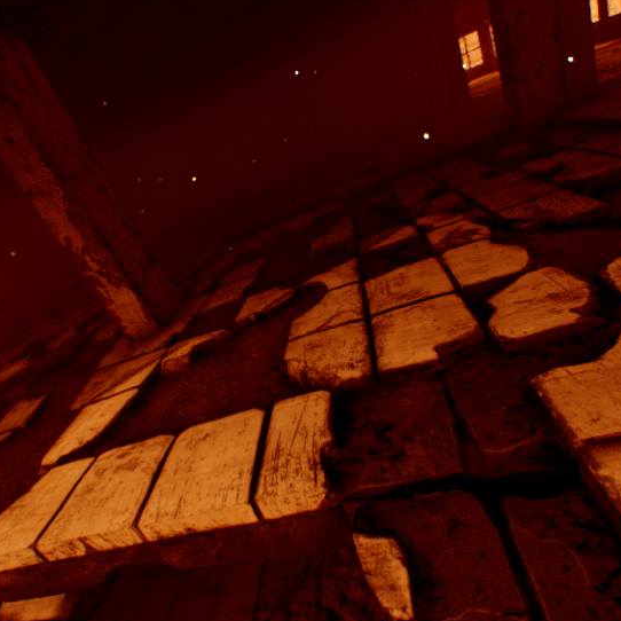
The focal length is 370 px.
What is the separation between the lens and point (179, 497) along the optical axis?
162 cm

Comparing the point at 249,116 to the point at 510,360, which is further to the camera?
the point at 249,116

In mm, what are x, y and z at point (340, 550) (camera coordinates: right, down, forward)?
(306, 2418, 3867)

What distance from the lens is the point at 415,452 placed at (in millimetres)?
1477

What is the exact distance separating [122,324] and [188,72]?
475 centimetres

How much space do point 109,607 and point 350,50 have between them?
11339 millimetres

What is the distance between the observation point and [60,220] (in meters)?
3.11

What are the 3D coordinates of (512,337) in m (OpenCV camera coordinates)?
(0.92, 0.12, 1.69)

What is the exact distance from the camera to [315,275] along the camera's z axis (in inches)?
129

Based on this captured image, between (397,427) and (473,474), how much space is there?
0.33 meters

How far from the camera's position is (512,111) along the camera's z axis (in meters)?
4.96

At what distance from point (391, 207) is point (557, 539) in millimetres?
4140

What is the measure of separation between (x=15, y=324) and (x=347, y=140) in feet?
28.8

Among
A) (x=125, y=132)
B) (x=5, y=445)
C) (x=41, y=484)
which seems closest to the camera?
(x=41, y=484)

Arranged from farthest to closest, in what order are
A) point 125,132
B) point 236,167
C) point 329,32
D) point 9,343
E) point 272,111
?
point 236,167
point 272,111
point 125,132
point 329,32
point 9,343

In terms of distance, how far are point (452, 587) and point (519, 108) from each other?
5656 millimetres

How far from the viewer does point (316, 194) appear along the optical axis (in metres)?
6.68

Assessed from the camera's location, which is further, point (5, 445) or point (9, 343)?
point (9, 343)

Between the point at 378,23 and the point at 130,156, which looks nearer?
the point at 378,23

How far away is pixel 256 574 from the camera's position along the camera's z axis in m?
4.38

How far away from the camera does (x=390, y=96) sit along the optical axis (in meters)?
9.07

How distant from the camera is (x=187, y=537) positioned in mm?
1649

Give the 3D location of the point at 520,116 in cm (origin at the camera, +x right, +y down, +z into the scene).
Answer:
(285, -264, 485)
